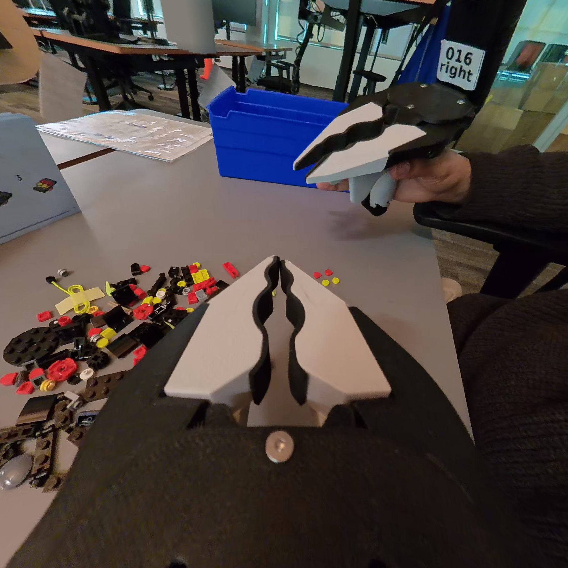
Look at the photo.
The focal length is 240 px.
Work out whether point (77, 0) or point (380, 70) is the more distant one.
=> point (380, 70)
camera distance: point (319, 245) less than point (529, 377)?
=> no
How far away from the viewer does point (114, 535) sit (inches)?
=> roughly 1.5 inches
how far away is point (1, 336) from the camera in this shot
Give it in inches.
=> roughly 7.3 inches
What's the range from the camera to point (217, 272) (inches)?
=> roughly 10.3 inches
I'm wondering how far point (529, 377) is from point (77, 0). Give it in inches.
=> roughly 111.0 inches
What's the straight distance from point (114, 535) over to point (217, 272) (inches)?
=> roughly 9.2 inches
